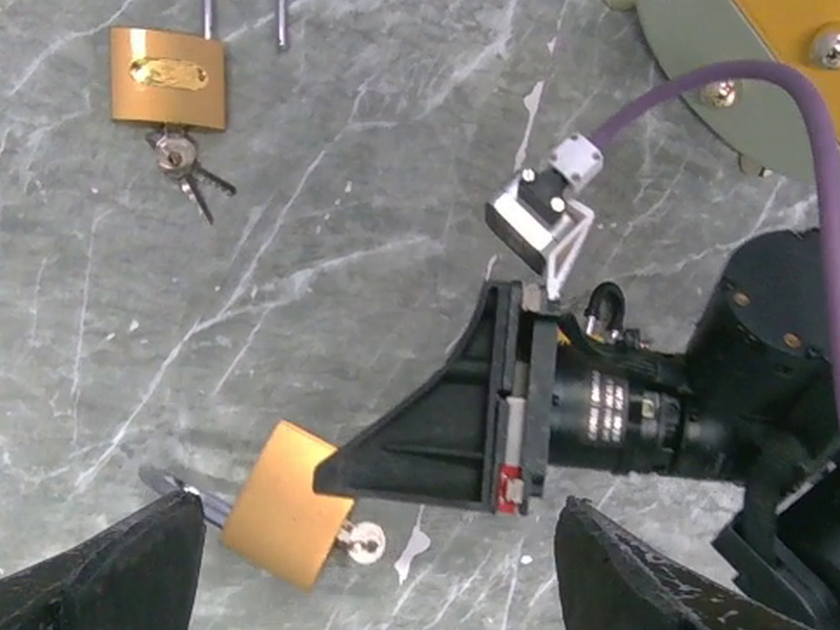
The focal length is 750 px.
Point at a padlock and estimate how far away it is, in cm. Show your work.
Pixel: (169, 66)
Edges: (111, 72), (224, 72)
Apparent span = 224 - 111 = 113 px
Actual span ≈ 5.6 cm
Distance = focal length × actual span / apparent span = 750 × 5.6 / 113 = 37.2 cm
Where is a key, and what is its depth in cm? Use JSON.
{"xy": [174, 144], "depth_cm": 39.5}
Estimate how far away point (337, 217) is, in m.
0.436
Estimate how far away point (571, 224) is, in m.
0.339
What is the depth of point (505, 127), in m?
0.467
